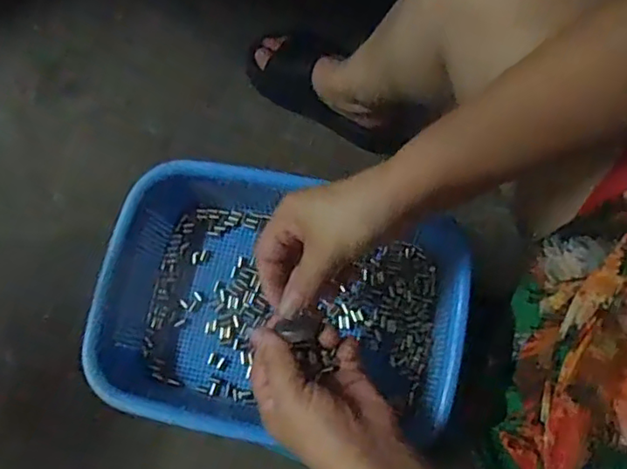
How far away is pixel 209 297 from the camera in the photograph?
0.528 m

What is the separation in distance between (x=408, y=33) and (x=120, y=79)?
0.526m

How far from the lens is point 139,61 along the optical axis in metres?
0.891

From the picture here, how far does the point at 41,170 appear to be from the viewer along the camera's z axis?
3.070 ft

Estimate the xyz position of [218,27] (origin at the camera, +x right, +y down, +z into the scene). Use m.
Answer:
(-0.135, -0.298, 0.846)

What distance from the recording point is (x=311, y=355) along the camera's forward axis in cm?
42.0

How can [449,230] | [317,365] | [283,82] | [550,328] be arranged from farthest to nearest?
[283,82]
[449,230]
[550,328]
[317,365]

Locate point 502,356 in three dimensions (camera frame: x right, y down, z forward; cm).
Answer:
(17.0, 11.0, 50.8)

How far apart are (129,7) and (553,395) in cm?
76.1

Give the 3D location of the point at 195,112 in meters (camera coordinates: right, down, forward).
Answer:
(-0.183, -0.191, 0.919)

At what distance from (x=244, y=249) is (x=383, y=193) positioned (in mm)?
200

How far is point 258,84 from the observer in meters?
0.892

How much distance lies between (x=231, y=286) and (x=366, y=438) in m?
0.214

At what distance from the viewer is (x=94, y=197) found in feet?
3.120

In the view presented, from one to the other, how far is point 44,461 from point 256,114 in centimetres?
58.8

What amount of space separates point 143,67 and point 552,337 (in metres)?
0.710

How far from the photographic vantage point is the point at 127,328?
526 mm

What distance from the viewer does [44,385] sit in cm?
89.0

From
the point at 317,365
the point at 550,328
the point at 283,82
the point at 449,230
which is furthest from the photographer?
the point at 283,82

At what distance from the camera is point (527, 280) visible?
501 millimetres

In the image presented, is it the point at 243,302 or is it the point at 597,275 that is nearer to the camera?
the point at 597,275

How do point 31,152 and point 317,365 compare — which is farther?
point 31,152

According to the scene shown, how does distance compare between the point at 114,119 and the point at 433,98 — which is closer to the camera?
the point at 433,98
